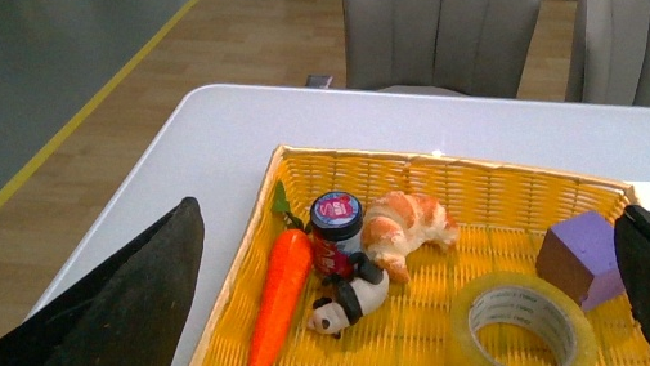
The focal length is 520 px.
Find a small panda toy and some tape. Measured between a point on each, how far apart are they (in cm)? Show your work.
Small panda toy: at (359, 297), depth ≈ 44.2 cm
Tape: at (521, 300), depth ≈ 43.9 cm
Gap across the image ≈ 13.9 cm
Depth gap = 44.2 - 43.9 = 0.3 cm
Total distance = sqrt(gap across the image^2 + depth gap^2) = sqrt(13.9^2 + 0.3^2) = 13.9 cm
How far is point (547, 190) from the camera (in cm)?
54.9
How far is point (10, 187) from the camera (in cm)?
166.0
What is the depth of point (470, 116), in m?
0.78
